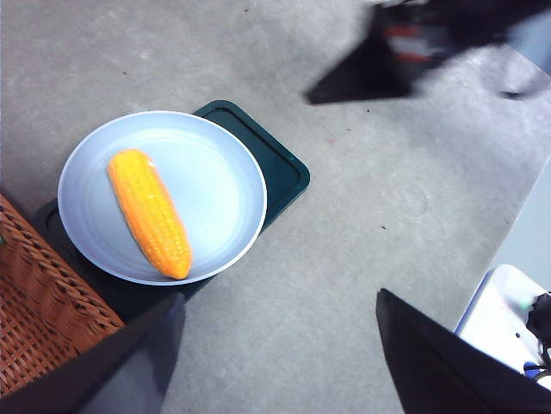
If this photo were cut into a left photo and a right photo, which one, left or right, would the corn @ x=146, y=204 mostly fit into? left
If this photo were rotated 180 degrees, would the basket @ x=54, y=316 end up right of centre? yes
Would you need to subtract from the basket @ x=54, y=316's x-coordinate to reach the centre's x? no
